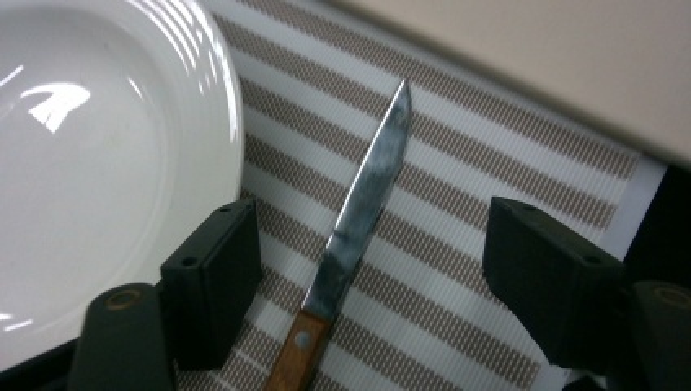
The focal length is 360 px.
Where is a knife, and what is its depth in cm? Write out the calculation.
Location: (370, 188)
Opposite edges: (331, 233), (365, 247)
Apparent size = √((365 − 331)² + (247 − 233)²) = 37 px
Real size ≈ 1.5 cm
Distance = focal length × real size / apparent size = 360 × 1.5 / 37 = 14.6 cm
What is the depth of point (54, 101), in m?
0.17
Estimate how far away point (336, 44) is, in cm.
16.9
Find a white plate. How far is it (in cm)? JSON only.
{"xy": [123, 139], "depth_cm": 16.5}
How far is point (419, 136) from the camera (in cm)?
15.5
